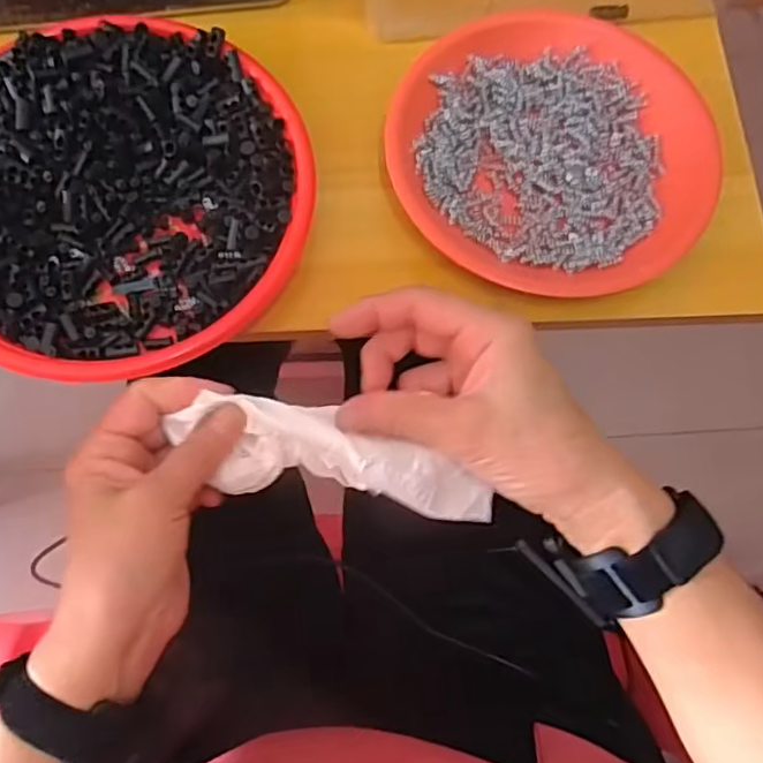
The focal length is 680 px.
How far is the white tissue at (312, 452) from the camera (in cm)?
31.1
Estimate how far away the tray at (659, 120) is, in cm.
41.1
